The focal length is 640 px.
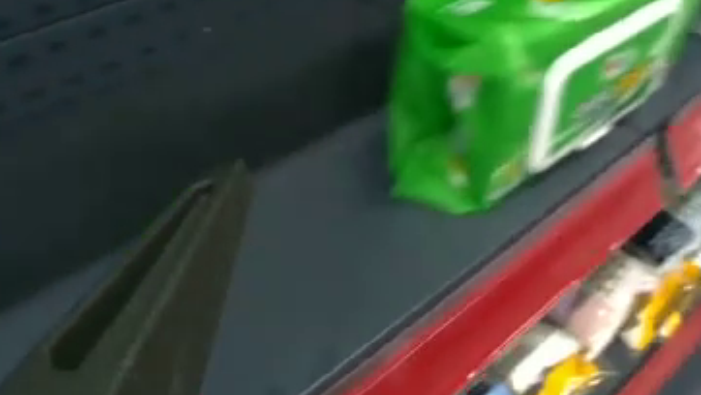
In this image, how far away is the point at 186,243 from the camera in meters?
0.106

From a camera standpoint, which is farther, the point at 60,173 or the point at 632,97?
the point at 60,173

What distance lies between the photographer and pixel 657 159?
1.175ft

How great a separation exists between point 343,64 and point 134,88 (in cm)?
15.2

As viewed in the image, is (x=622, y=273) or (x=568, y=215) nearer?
(x=568, y=215)

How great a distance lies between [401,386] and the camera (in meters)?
0.289

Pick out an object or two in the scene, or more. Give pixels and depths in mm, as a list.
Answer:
- green wipes pack (548, 51): 274 mm

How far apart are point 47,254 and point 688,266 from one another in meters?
0.652

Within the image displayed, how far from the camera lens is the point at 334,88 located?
0.464m

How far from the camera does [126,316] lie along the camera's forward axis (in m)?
0.091

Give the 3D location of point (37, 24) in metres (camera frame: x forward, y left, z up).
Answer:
(0.446, 0.197, 0.111)

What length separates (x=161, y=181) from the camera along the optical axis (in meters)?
0.407

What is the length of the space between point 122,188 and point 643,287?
555mm

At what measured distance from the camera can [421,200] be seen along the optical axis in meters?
0.349

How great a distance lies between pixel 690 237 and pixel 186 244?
2.380ft

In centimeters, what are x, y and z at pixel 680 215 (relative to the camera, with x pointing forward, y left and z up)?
(71.7, -39.4, -2.2)

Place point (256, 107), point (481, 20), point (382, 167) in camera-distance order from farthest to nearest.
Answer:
1. point (256, 107)
2. point (382, 167)
3. point (481, 20)

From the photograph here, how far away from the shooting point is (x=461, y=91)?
281 millimetres
